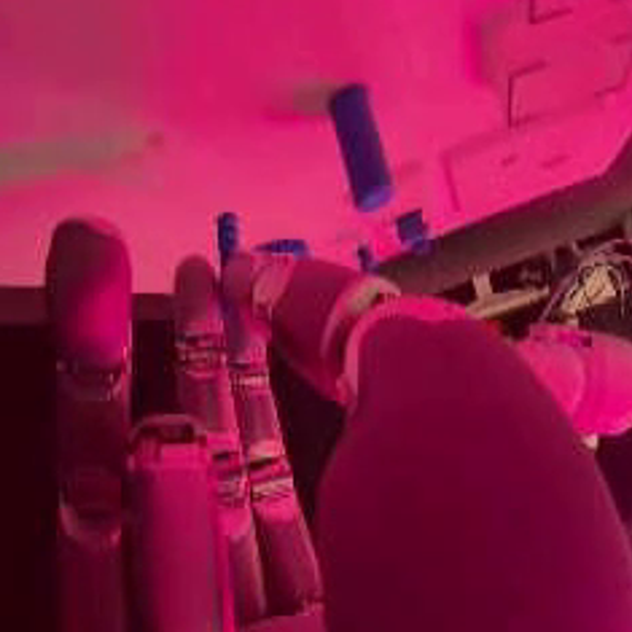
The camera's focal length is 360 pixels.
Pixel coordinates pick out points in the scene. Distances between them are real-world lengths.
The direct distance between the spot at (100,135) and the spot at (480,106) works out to 18.3 cm.
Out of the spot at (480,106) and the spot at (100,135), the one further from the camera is the spot at (480,106).
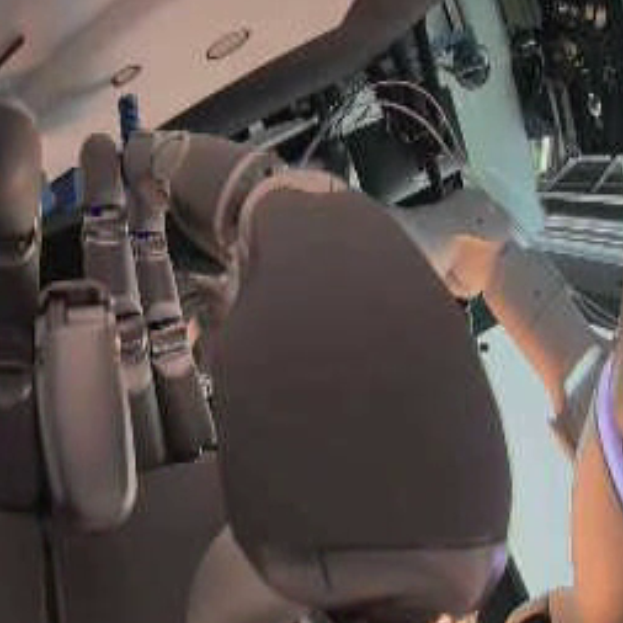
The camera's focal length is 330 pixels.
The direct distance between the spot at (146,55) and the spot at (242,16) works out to 4.5 cm.
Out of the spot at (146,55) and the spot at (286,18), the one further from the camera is the spot at (286,18).
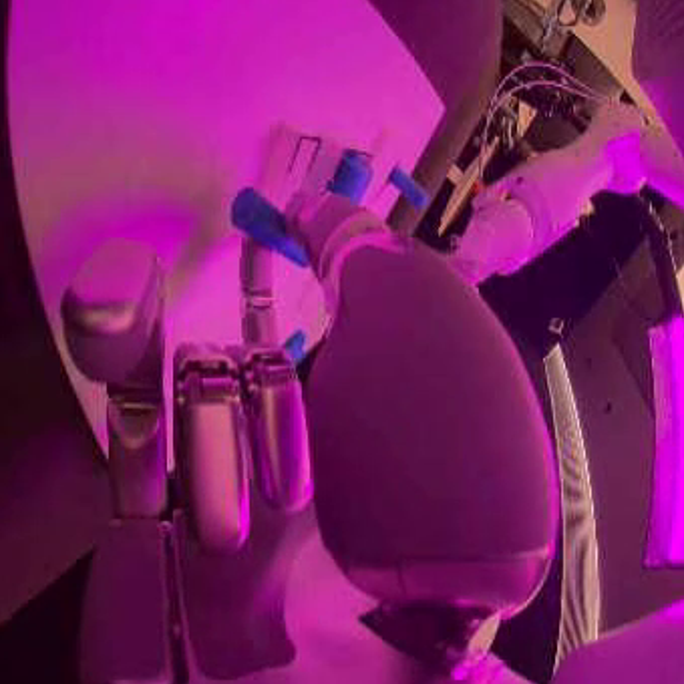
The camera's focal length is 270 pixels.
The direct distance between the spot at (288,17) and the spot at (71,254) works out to 10.9 cm.
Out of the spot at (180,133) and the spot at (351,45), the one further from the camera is the spot at (351,45).
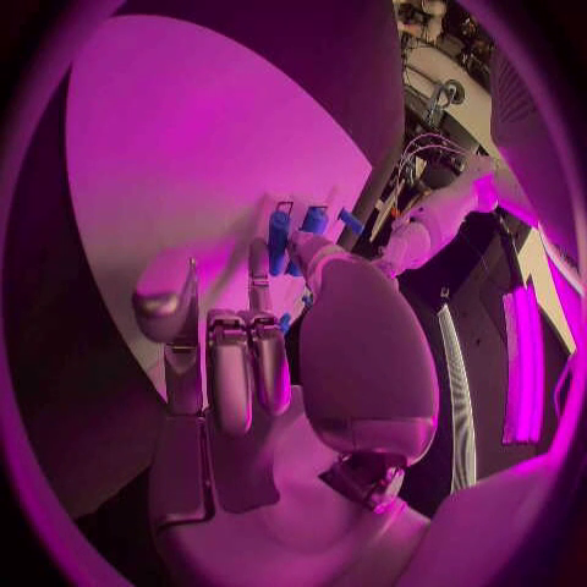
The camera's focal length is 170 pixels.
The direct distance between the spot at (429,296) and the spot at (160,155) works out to 301.9 cm.
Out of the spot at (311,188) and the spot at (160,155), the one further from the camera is the spot at (311,188).
